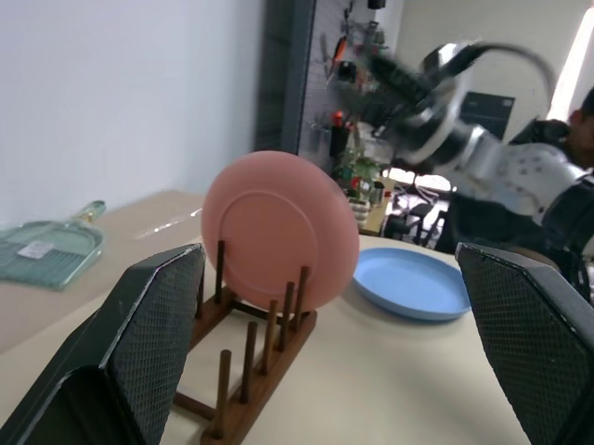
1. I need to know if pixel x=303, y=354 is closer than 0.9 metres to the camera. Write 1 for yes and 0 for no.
1
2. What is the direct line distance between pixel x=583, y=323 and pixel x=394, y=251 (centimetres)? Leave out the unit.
59.7
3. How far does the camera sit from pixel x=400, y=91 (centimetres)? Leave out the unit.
31.9
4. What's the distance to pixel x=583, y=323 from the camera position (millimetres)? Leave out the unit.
62
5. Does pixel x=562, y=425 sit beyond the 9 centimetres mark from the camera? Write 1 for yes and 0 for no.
0
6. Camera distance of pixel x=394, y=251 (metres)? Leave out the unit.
0.645
